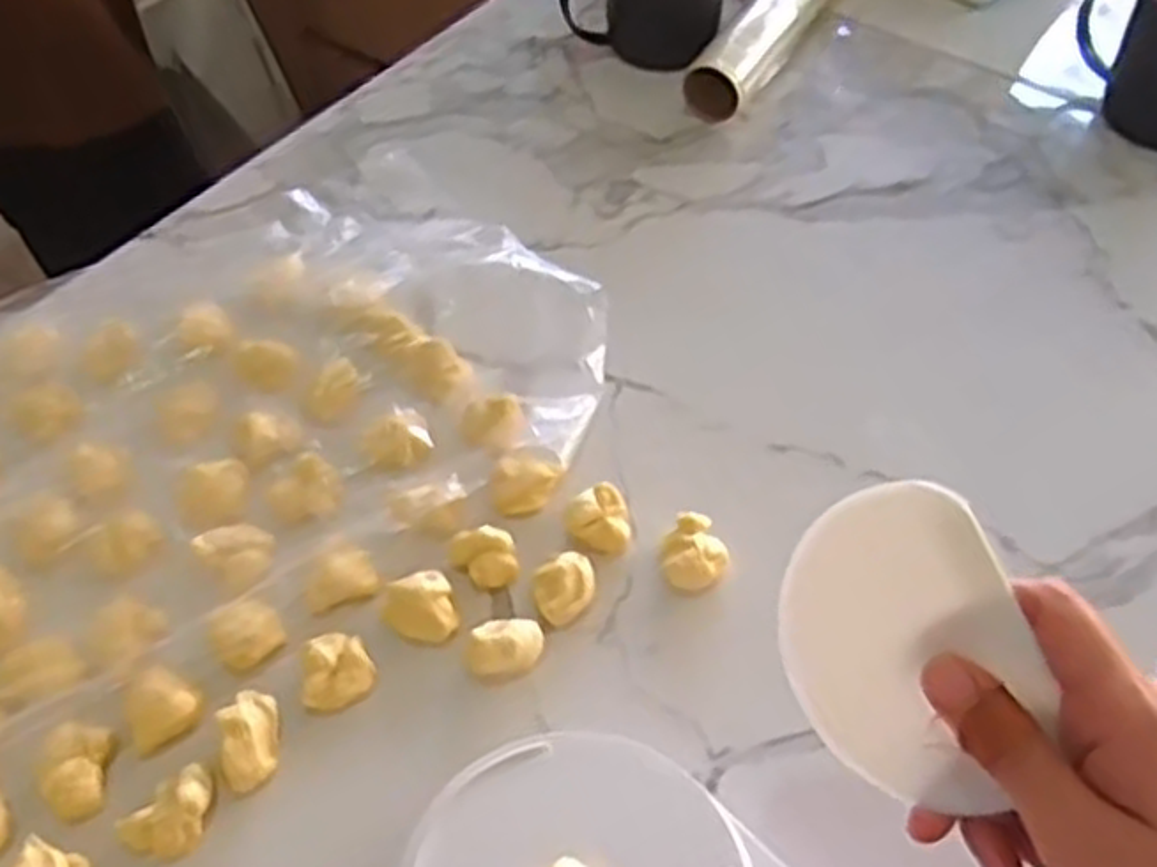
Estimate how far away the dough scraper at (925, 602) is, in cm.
34.1
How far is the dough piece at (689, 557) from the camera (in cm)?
54.5
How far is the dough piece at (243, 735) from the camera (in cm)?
48.5
